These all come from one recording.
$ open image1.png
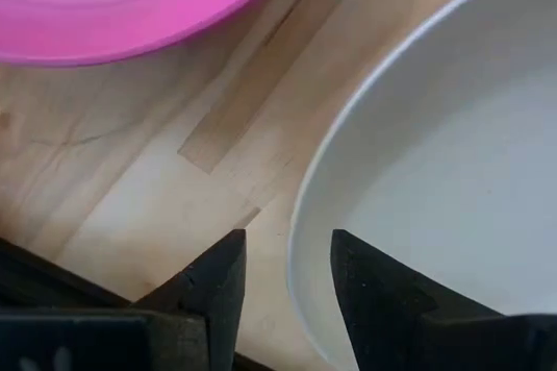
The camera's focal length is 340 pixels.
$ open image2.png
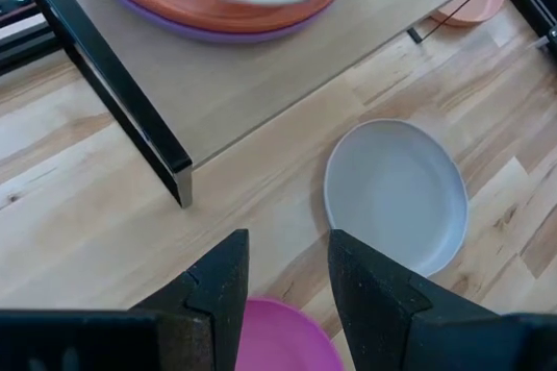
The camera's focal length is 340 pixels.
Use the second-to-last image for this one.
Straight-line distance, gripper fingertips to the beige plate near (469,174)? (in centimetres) 8.9
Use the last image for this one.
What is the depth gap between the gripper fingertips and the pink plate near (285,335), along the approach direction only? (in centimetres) 16.2
